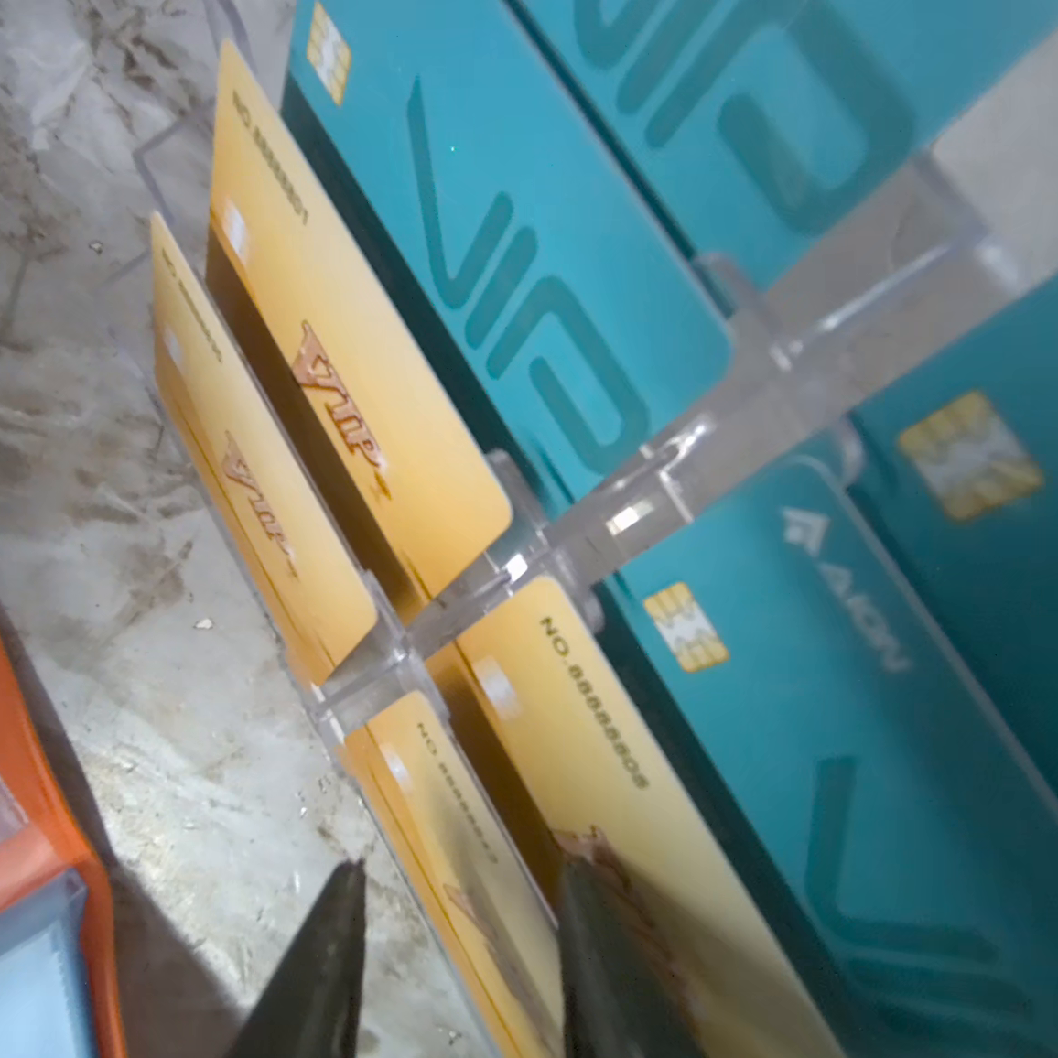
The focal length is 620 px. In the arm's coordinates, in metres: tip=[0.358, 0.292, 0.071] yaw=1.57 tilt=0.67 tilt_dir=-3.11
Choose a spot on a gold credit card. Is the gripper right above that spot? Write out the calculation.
Gold credit card: at (288, 539)
Spot straight below the gripper: (459, 866)
Error right in the image ≈ -0.034 m
Error up in the image ≈ 0.056 m
Image right, in the arm's axes = (cos(yaw), sin(yaw)) = (cos(1.57), sin(1.57)) = (0.001, 1.000)
Image up, in the arm's axes = (-sin(yaw), cos(yaw)) = (-1.000, 0.001)
Move = error right × image right + error up × image up = -0.034 × (0.001, 1.000) + 0.056 × (-1.000, 0.001) = (-0.056, -0.034) m
Target = tip + move = (0.358, 0.292) + (-0.056, -0.034) = (0.302, 0.258) m
Length of the move = √((-0.056)² + (-0.034)²) = 0.066 m
Lined up (within 0.02 m)? 0.066 ≥ 0.02, so no
